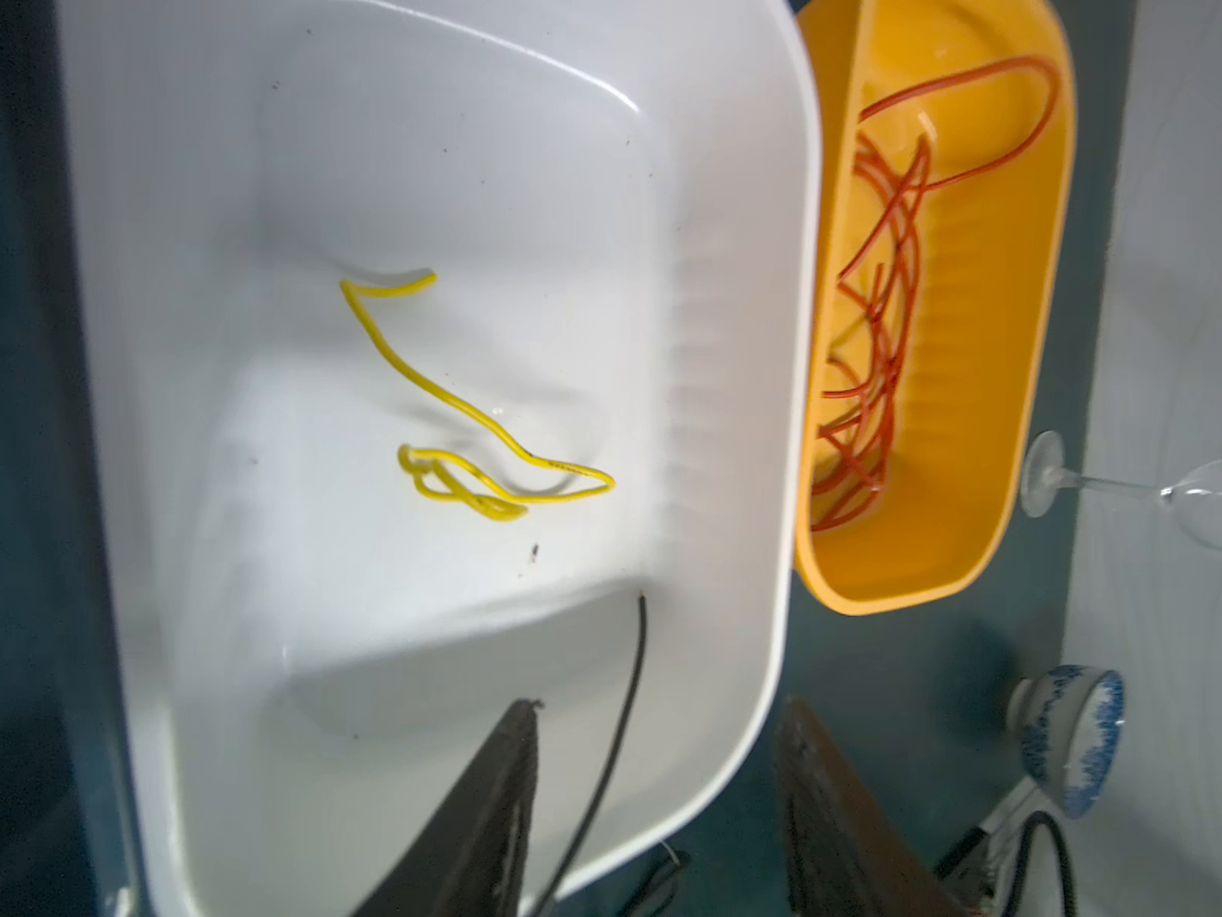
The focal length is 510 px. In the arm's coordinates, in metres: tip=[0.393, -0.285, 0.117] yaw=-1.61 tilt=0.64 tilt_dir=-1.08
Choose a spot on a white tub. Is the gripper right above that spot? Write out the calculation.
White tub: at (569, 154)
Going straight down, the gripper lands at: (485, 551)
Gap right in the picture ≈ 0.033 m
Gap up in the picture ≈ 0.128 m
Picture right, in the arm's axes = (cos(yaw), sin(yaw)) = (cos(-1.61), sin(-1.61)) = (-0.039, -0.999)
Picture up, in the arm's axes = (-sin(yaw), cos(yaw)) = (0.999, -0.039)
Move = gap right × picture right + gap up × picture up = 0.033 × (-0.039, -0.999) + 0.128 × (0.999, -0.039) = (0.127, -0.038) m
Target = tip + move = (0.393, -0.285) + (0.127, -0.038) = (0.520, -0.323) m
Length of the move = √(0.127² + (-0.038)²) = 0.133 m
Lined up (within 0.02 m)? 0.133 ≥ 0.02, so no
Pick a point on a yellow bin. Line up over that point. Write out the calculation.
Yellow bin: at (916, 549)
Going straight down, the gripper lands at: (485, 551)
Gap right in the picture ≈ 0.204 m
Gap up in the picture ≈ -0.027 m
Picture right, in the arm's axes = (cos(yaw), sin(yaw)) = (cos(-1.61), sin(-1.61)) = (-0.039, -0.999)
Picture up, in the arm's axes = (-sin(yaw), cos(yaw)) = (0.999, -0.039)
Move = gap right × picture right + gap up × picture up = 0.204 × (-0.039, -0.999) + (-0.027) × (0.999, -0.039) = (-0.035, -0.203) m
Target = tip + move = (0.393, -0.285) + (-0.035, -0.203) = (0.358, -0.488) m
Length of the move = √((-0.035)² + (-0.203)²) = 0.206 m
Lined up before the move (within 0.02 m)? 0.206 ≥ 0.02, so no
